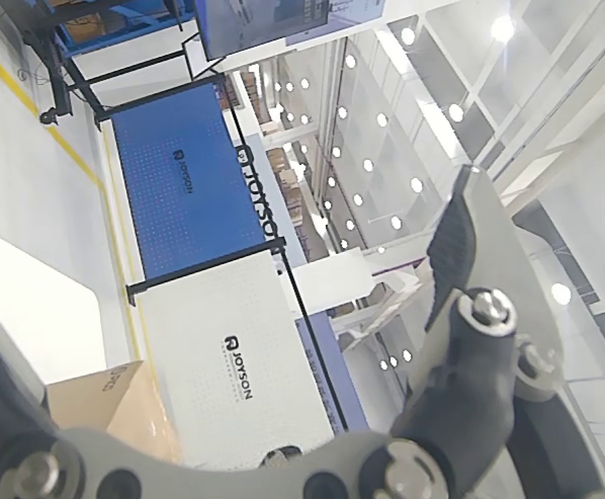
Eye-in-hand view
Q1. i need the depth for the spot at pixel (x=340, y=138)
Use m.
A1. About 6.484 m.

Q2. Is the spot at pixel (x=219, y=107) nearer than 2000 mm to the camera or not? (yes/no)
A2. No.

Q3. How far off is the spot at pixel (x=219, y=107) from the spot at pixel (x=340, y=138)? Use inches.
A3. About 114.6 in.

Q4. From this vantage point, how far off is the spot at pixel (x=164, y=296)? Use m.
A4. About 3.407 m.

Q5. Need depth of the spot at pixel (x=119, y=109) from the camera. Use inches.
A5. About 147.5 in.

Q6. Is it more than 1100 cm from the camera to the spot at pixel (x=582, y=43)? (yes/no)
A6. No.

